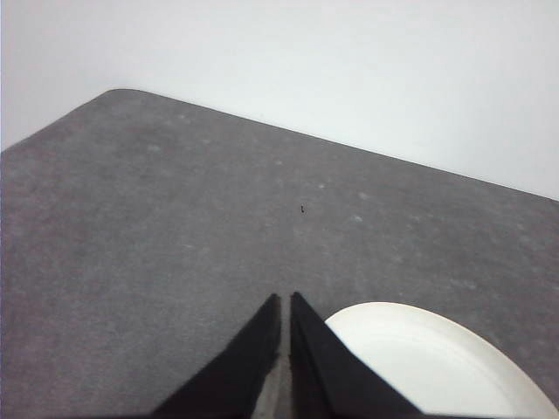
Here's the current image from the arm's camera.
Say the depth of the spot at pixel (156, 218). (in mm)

The camera is 411 mm from the spot at pixel (156, 218).

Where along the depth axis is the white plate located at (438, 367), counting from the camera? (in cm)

Close to 34 cm.

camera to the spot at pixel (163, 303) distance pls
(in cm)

I'd estimate 32 cm.

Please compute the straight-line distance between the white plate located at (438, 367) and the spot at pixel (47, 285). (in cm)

Around 32 cm.

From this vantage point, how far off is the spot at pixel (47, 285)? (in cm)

30 cm from the camera.

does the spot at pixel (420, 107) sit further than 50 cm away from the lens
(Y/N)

Y.

